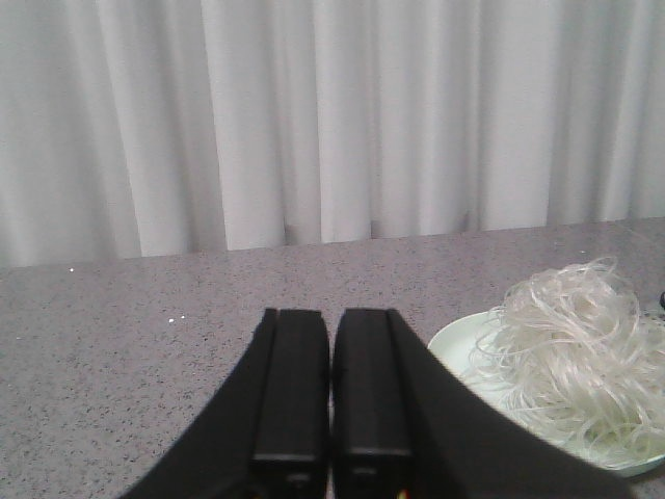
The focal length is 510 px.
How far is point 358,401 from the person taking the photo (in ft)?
0.28

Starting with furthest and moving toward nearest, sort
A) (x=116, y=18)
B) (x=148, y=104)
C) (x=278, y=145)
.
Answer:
(x=278, y=145) > (x=148, y=104) > (x=116, y=18)

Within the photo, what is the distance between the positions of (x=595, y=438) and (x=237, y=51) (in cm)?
53.8

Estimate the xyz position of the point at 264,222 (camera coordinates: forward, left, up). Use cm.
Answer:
(70.4, 9.6, 0.5)

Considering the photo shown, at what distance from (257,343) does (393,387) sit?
0.03 metres

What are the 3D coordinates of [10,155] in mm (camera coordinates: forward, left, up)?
(660, 414, 91)

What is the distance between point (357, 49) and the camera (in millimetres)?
646

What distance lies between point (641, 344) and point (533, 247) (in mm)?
327

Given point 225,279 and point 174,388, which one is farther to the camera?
point 225,279

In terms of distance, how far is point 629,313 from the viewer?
352mm

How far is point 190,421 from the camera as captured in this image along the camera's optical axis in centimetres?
38.2

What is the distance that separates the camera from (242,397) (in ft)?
0.26

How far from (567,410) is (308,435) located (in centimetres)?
30.9

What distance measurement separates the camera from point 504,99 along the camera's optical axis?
2.232ft

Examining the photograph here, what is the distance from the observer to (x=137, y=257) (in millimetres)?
696

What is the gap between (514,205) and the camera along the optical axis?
2.364ft

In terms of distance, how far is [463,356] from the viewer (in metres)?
0.43

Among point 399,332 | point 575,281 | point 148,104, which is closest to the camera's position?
point 399,332

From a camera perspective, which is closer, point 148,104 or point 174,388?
point 174,388

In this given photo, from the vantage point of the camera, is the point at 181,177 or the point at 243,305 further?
the point at 181,177

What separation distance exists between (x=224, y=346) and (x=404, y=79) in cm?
41.0

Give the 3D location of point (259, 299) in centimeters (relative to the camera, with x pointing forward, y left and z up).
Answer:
(55.8, 8.1, -8.1)

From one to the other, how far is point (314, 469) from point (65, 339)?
51.0 cm
